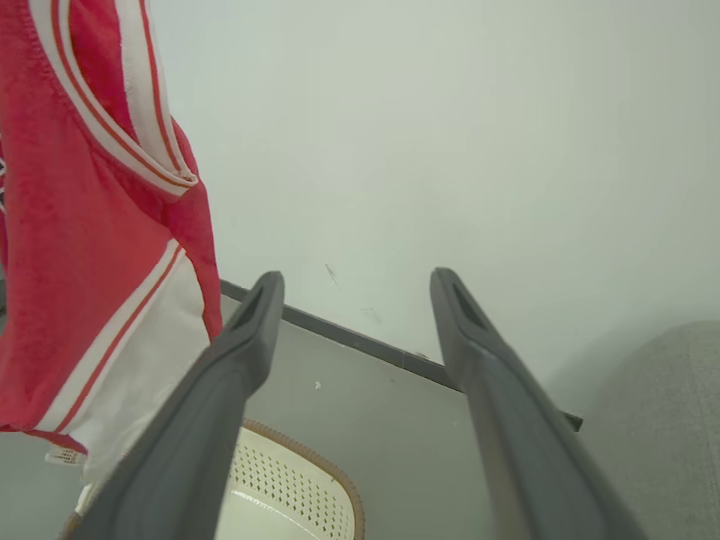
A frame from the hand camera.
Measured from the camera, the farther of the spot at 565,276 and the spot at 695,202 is the spot at 565,276.
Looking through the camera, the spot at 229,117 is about 57.2 centimetres away.
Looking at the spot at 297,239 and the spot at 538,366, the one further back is the spot at 297,239.
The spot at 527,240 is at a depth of 46.1 centimetres.
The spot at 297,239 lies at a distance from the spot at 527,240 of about 36.8 centimetres.
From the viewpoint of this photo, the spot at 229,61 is 52.2 centimetres away.
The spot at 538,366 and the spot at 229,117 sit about 59.4 centimetres from each other.
